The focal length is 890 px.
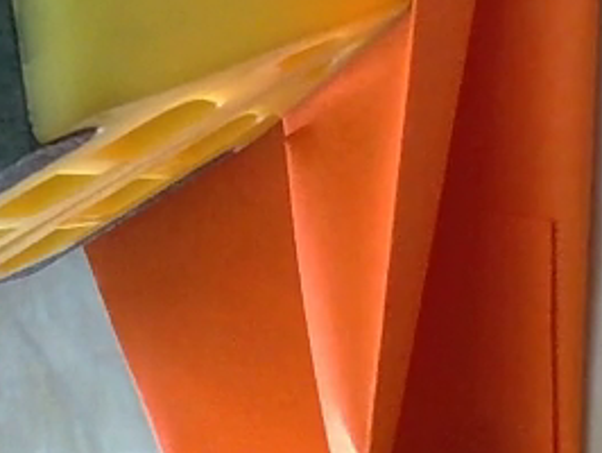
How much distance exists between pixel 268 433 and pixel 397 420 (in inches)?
0.87

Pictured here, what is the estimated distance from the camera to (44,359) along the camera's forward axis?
0.18 m

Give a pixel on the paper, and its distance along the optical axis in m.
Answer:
(403, 223), 0.078 m

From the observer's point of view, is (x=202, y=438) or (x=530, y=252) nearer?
(x=530, y=252)

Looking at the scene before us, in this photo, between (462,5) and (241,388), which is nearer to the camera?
(462,5)

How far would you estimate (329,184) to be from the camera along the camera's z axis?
0.10 metres

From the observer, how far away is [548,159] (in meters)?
0.08

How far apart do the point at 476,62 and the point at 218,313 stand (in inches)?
1.93

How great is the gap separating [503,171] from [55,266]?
0.12m

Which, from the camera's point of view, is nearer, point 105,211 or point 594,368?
point 594,368

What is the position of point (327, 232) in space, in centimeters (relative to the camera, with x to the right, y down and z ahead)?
(0.3, 0.1, 9.8)

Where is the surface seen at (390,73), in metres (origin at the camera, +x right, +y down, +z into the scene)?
(0.009, -0.015, 0.089)

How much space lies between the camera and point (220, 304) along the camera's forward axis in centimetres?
11.4

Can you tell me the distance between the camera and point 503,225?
8.3 centimetres

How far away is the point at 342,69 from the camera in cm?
9.3

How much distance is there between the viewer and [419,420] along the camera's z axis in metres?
0.09

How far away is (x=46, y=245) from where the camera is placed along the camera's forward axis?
10.2 centimetres

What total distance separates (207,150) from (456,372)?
0.04 meters
